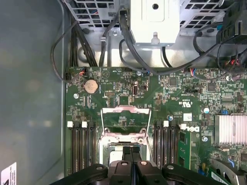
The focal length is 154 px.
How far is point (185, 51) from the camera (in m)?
0.244
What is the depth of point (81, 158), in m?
0.229
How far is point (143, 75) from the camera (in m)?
0.231
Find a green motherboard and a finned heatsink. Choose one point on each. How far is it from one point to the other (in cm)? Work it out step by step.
Green motherboard: at (185, 92), depth: about 23.0 cm
Finned heatsink: at (230, 129), depth: about 21.8 cm
Offset across the image: about 8.1 cm
Depth offset = 23.0 - 21.8 = 1.2 cm
Total distance = sqrt(offset across the image^2 + depth offset^2) = sqrt(8.1^2 + 1.2^2) = 8.2 cm
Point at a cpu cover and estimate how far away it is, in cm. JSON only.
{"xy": [126, 108], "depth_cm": 22.6}
